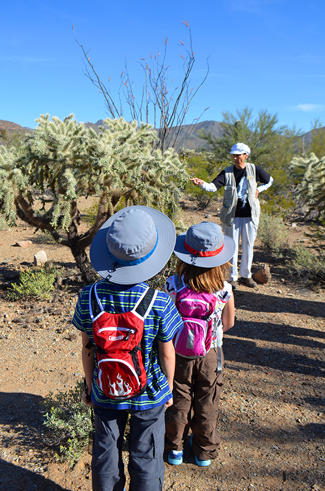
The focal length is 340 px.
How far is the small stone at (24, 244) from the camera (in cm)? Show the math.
Opposite edges: (15, 244), (31, 243)
Actual size ≈ 33.1 cm
Apparent size = √((31 - 15)² + (244 - 243)²) = 16 px
Distance = focal length · actual size / apparent size = 340 · 33.1 / 16 = 703.4 cm
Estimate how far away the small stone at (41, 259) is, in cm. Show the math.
Opposite edges: (40, 250), (40, 265)
Actual size ≈ 25.3 cm
Apparent size = 265 - 250 = 15 px
Distance = focal length · actual size / apparent size = 340 · 25.3 / 15 = 573.5 cm
